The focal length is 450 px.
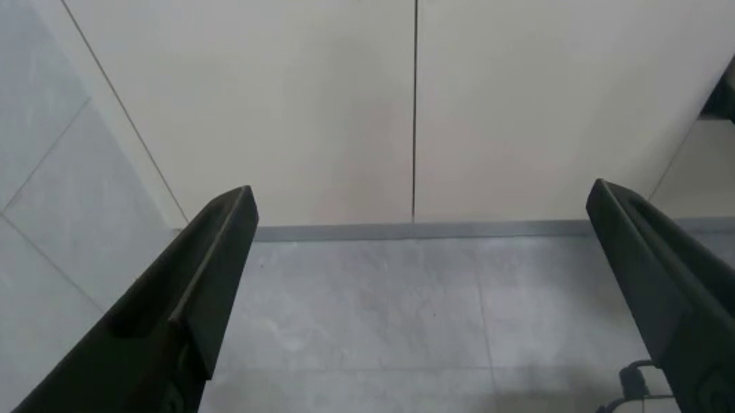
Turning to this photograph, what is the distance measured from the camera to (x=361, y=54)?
60.8 cm

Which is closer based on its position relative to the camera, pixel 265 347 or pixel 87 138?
pixel 87 138

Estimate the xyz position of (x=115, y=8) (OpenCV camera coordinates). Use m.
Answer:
(-0.310, -0.244, 0.573)

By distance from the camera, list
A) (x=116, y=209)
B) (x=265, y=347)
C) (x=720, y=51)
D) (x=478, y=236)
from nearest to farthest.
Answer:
(x=720, y=51)
(x=116, y=209)
(x=265, y=347)
(x=478, y=236)

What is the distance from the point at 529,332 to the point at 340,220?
16.29 inches

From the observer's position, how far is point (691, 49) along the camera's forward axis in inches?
22.85

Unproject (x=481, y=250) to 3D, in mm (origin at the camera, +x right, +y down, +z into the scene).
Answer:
(248, 96, 955)

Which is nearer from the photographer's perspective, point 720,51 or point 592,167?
point 720,51

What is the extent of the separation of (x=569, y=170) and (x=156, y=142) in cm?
68.6

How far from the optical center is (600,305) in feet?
2.743

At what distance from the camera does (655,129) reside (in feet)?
2.243

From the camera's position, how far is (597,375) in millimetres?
750

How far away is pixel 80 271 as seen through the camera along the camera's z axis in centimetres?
64.4

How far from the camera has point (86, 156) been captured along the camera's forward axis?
0.660 m

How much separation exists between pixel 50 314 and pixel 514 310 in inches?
29.20

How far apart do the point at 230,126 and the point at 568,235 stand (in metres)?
0.727

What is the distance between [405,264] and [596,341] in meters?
0.396

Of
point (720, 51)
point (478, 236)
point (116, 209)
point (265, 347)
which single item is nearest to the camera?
point (720, 51)

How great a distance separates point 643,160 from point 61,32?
0.887 metres

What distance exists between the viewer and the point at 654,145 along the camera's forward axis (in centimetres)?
71.1

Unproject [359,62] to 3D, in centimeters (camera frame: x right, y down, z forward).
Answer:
(-0.9, -19.5, 61.7)

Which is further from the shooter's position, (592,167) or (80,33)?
(592,167)

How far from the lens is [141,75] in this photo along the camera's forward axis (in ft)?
2.108
